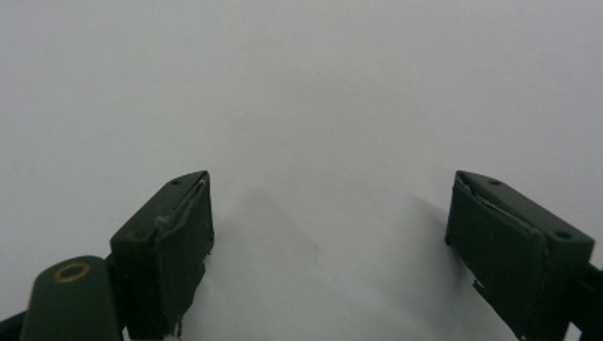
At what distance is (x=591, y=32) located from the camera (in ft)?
0.510

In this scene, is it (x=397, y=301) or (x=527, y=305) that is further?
(x=397, y=301)

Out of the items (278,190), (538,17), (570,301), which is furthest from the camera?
(538,17)

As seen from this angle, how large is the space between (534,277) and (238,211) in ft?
0.263

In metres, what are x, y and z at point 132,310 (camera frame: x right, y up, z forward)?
(-0.032, -0.026, 0.063)

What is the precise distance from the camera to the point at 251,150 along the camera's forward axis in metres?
0.122

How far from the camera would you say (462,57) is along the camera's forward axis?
0.476 ft

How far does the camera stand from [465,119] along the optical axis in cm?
12.9

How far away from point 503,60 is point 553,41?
0.030 metres

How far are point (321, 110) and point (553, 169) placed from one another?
0.085 metres

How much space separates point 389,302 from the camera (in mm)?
97

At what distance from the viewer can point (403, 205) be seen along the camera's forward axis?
0.111 m

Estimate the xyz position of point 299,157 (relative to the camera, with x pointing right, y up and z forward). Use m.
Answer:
(-0.001, 0.005, 0.120)

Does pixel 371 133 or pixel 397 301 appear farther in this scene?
pixel 371 133

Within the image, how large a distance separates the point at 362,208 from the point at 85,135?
0.104 metres

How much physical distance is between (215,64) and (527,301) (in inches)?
5.16

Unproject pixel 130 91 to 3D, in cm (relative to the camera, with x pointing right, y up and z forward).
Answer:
(-6.8, 3.2, 13.6)

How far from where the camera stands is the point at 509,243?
0.068 metres

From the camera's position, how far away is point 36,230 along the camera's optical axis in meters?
0.108

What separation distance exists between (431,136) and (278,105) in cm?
5.8

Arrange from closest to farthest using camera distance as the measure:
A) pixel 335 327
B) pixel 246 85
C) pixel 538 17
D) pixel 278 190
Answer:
pixel 335 327 < pixel 278 190 < pixel 246 85 < pixel 538 17

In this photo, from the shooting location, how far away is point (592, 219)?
0.109 meters
